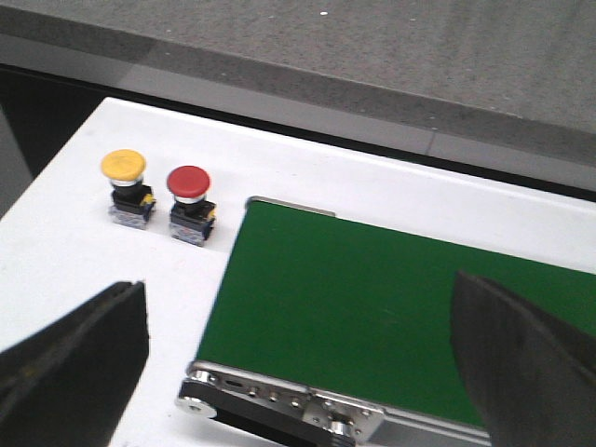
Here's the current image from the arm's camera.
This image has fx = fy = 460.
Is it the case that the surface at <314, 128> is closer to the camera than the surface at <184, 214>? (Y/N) N
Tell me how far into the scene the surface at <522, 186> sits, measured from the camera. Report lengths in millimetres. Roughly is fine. The depth of the surface at <522, 186> is 573mm.
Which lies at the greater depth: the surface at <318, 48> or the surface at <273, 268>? Between the surface at <273, 268> and the surface at <318, 48>, the one that lies farther from the camera is the surface at <318, 48>.
